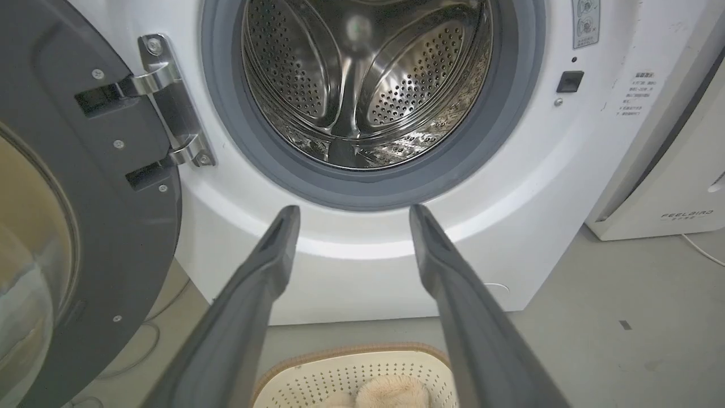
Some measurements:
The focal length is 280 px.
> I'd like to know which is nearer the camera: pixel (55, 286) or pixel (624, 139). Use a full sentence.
Out of pixel (55, 286) and pixel (624, 139), closest to the camera is pixel (55, 286).
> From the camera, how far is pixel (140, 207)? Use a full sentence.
The z-distance from the camera to pixel (140, 207) is 27.1 cm.
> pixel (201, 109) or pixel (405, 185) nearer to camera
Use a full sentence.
Of pixel (201, 109) and pixel (405, 185), the shallower in depth is pixel (201, 109).
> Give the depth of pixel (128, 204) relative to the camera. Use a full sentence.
The z-distance from the camera to pixel (128, 204) is 26.2 cm.
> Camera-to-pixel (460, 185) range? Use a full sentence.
Seen from the camera, pixel (460, 185) lies at a depth of 37.6 cm.
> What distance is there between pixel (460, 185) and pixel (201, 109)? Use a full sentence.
Measured point to point, pixel (460, 185) and pixel (201, 109) are 32.7 cm apart.
